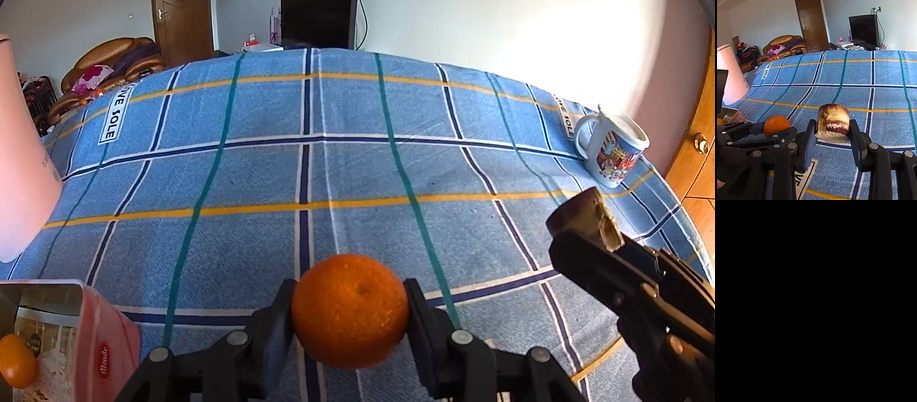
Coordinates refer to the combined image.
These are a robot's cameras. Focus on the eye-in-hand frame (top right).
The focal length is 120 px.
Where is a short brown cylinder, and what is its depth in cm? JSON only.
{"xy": [833, 122], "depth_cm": 10.2}
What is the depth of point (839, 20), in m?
2.70
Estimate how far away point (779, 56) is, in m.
2.79
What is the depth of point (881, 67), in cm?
28.6
